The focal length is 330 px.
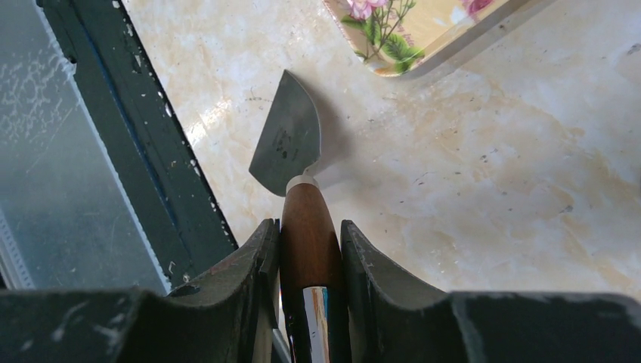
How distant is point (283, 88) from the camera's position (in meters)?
0.251

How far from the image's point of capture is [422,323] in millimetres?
45

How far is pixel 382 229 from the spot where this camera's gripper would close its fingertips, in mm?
102

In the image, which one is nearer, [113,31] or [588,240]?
[588,240]

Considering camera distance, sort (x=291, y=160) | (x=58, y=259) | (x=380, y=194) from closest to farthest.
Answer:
(x=380, y=194) → (x=291, y=160) → (x=58, y=259)

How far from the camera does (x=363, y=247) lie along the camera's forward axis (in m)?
0.109

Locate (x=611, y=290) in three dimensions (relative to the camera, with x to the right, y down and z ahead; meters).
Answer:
(0.161, 0.059, 0.178)

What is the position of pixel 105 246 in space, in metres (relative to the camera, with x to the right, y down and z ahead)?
(-0.275, 0.080, 0.413)

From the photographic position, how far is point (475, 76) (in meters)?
0.192

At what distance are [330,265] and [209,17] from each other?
10.05 inches

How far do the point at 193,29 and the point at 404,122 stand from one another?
0.684 feet

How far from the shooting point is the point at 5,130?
0.491m

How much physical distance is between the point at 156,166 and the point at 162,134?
0.120 ft

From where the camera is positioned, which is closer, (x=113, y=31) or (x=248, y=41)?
(x=248, y=41)

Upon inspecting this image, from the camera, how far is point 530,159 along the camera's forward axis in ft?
0.609

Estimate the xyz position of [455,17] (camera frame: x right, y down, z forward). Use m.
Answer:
(0.078, -0.096, 0.188)

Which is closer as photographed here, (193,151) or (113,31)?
(193,151)

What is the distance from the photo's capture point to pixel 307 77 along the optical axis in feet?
0.801

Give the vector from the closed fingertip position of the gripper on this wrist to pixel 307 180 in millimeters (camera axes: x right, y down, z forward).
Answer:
(-3, -22, 26)

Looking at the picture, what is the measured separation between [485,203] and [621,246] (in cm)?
6.9

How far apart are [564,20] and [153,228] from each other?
0.389m

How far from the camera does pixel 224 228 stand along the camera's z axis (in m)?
0.313

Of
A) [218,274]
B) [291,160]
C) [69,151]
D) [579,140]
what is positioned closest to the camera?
[218,274]

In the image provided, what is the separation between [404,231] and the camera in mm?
229

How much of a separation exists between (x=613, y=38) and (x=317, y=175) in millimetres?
188

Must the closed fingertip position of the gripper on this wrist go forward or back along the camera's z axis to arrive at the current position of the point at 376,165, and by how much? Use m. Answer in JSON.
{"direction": "forward", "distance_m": 0.082}

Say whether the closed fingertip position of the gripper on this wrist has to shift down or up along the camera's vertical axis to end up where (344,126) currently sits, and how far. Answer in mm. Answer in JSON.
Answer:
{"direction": "up", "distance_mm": 62}
